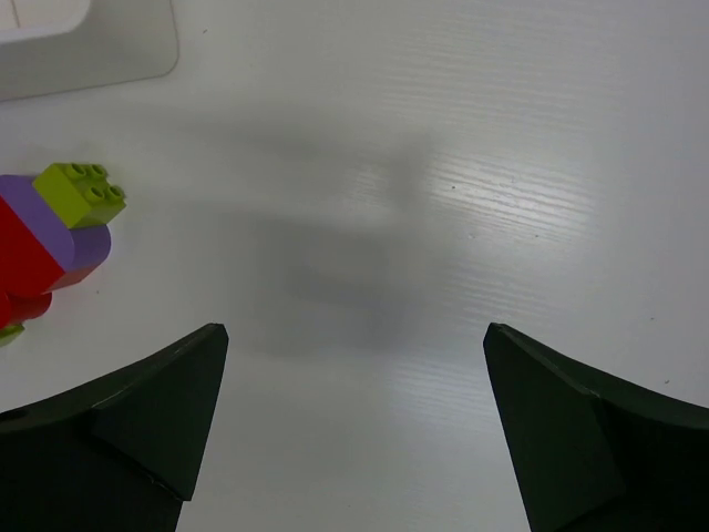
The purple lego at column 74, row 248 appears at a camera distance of 10 inches.
